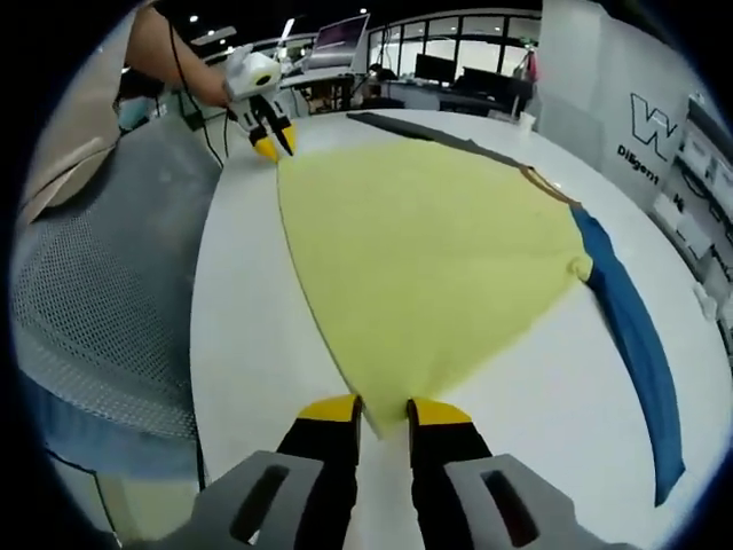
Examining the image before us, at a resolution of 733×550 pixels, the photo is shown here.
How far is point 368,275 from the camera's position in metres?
0.177

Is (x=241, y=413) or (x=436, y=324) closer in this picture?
(x=241, y=413)

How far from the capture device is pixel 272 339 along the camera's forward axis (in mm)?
141

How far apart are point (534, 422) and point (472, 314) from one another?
86 mm

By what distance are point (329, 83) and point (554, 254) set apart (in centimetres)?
79.2

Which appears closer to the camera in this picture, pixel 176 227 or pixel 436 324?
pixel 436 324

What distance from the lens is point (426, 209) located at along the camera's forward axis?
23.7cm

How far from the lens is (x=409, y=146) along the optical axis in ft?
1.195

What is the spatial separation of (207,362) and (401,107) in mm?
2798

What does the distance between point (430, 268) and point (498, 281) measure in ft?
0.190

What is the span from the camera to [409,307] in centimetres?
16.0

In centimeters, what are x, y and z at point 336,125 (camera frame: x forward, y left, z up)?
(46.4, 10.2, 37.3)

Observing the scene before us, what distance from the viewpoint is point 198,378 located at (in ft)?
0.386

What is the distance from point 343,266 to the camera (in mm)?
182

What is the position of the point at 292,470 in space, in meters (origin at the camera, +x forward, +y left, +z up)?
(0.052, 0.025, -0.053)

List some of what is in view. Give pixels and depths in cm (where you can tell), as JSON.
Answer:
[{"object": "mesh chair", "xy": [103, 287]}, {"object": "blue strip", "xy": [631, 334]}, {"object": "yellow garment", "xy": [424, 241], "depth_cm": 20.4}]

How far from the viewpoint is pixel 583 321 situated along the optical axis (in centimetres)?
15.7

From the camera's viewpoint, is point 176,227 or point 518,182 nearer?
point 176,227
